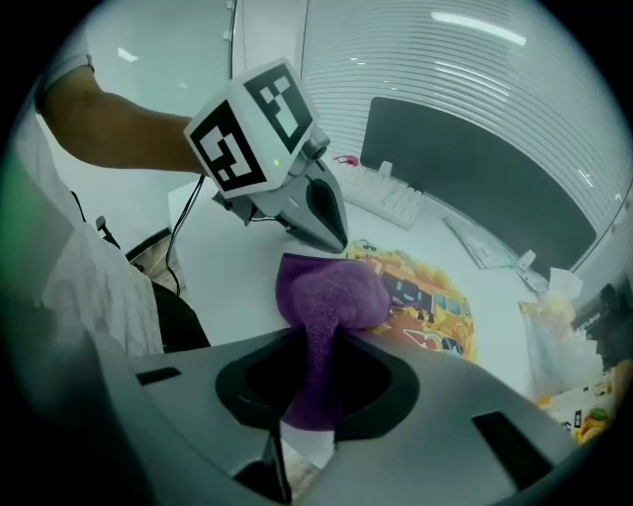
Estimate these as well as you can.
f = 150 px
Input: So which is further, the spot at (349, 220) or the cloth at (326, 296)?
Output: The spot at (349, 220)
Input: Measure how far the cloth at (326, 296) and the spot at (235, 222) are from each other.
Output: 0.210 metres
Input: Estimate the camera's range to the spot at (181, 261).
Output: 0.174 metres
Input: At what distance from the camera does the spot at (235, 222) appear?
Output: 0.234 metres
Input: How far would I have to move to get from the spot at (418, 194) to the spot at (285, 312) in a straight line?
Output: 0.367 metres
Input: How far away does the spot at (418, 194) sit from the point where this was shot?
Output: 0.296 metres
